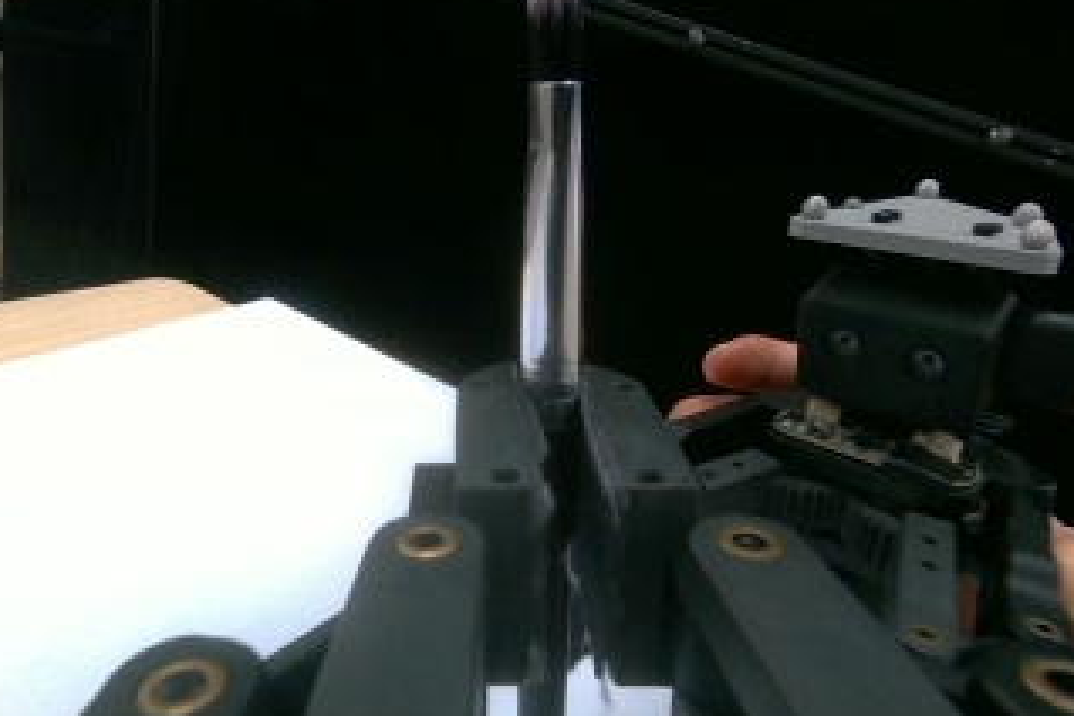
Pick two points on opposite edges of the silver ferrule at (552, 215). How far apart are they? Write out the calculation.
Physical span ≈ 4.1 cm
Edges: (548, 393), (556, 83)
Apparent span = sqrt((556 - 548)^2 + (393 - 83)^2) = 310 px
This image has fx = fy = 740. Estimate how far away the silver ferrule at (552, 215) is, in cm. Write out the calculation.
Depth = focal length * physical span / apparent span = 740 * 4.1 / 310 = 9.8 cm
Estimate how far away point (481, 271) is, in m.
1.22
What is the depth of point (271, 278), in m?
1.43
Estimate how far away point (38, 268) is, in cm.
132.4
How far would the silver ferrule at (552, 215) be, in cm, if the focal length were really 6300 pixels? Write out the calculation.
Depth = focal length * physical span / apparent span = 6300 * 4.1 / 310 = 83.3 cm
